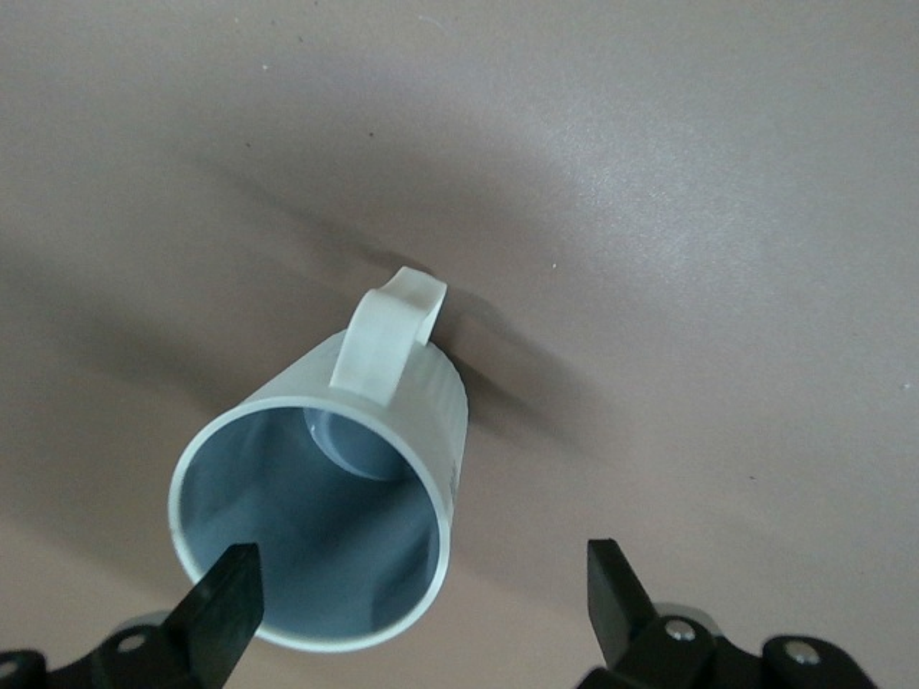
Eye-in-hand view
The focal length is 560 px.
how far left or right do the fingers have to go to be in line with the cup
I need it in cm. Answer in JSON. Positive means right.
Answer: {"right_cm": -4.6}
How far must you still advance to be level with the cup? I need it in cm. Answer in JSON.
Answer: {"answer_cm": 7.7}
